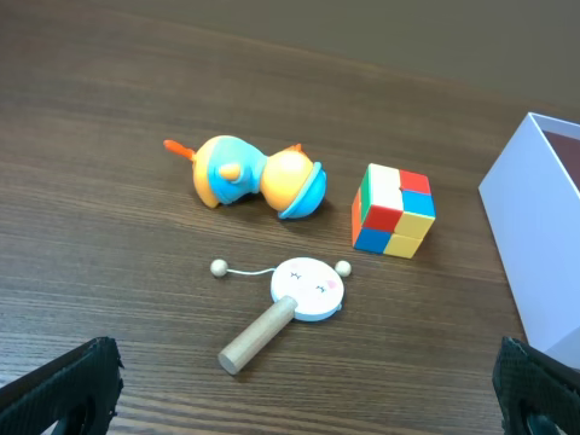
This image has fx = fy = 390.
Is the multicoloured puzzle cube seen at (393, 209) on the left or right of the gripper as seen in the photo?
Right, I think.
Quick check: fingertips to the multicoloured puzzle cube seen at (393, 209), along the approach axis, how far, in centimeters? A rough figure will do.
Roughly 19 cm ahead of the tips.
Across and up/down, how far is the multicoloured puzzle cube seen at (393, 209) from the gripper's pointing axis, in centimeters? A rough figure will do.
It's 6 cm to the right and 5 cm down in the gripper's frame.
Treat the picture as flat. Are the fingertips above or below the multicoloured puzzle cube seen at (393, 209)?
The fingertips appear below the multicoloured puzzle cube seen at (393, 209) in the picture.
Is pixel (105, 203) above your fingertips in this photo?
Yes.
